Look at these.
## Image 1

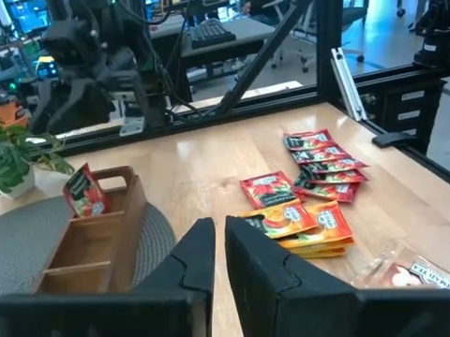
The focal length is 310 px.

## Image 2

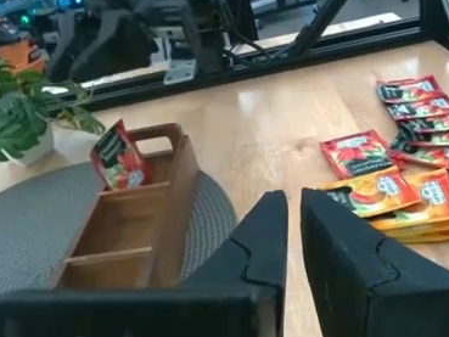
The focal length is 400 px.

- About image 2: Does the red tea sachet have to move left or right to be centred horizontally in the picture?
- right
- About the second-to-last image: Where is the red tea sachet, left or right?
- left
